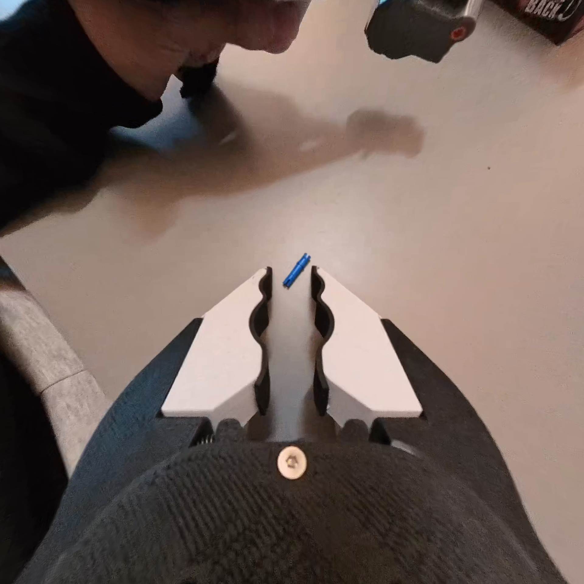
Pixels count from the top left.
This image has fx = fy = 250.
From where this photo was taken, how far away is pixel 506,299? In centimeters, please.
14.7 cm

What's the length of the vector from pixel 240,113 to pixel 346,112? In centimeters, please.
8.2 cm

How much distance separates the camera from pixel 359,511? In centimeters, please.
4.3 cm

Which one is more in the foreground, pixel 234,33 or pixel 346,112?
pixel 234,33

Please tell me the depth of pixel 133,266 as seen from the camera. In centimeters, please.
16.2 cm

